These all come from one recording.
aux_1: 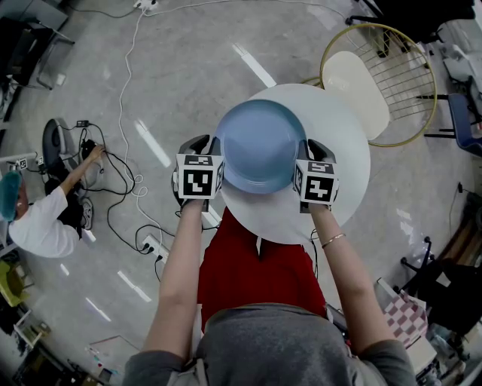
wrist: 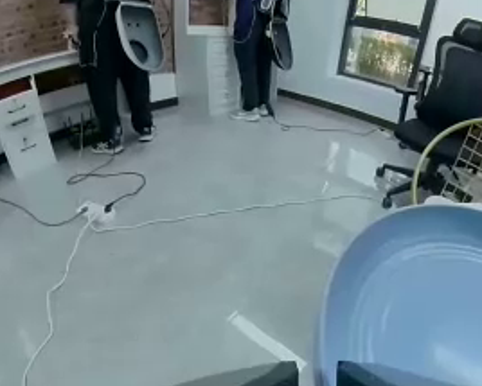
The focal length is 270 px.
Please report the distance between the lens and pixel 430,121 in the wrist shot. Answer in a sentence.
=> Pixel 430,121 in the wrist shot has a depth from the camera of 1.40m.
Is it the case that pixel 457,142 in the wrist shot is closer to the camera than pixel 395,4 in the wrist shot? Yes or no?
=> yes
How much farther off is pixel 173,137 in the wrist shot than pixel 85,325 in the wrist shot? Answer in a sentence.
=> The difference in camera distance, pixel 173,137 in the wrist shot minus pixel 85,325 in the wrist shot, is 1.38m.
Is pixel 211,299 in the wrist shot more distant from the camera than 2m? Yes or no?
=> no
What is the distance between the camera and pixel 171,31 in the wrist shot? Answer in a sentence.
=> The scene depth at pixel 171,31 in the wrist shot is 2.68m.
